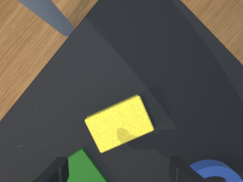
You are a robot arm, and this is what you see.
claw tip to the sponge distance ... 5.5 inches.
